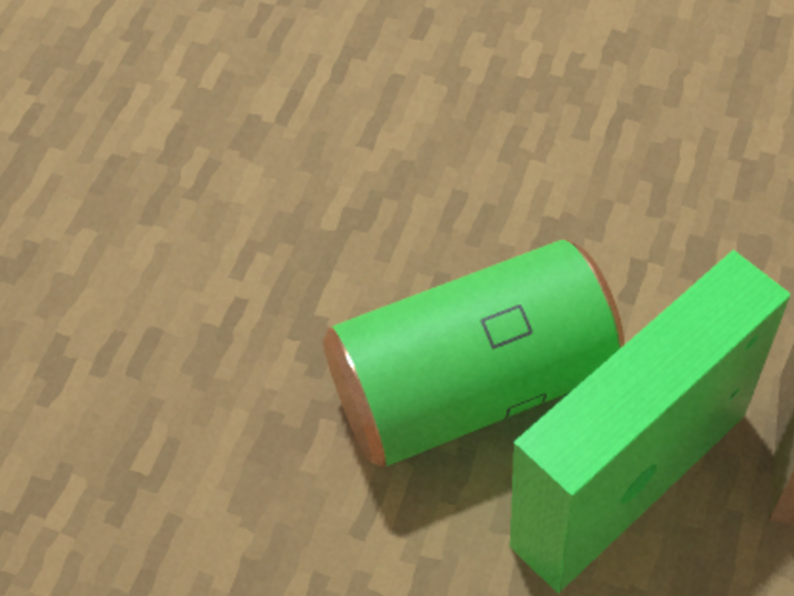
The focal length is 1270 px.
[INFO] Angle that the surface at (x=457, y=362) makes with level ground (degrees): 32 degrees
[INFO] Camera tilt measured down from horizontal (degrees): 57 degrees
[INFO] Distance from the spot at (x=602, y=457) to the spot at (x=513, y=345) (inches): 4 inches
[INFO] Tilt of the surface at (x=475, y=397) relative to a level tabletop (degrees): 63 degrees
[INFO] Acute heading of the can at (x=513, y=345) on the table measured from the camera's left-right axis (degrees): 22 degrees
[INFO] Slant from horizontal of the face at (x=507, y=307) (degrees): 6 degrees
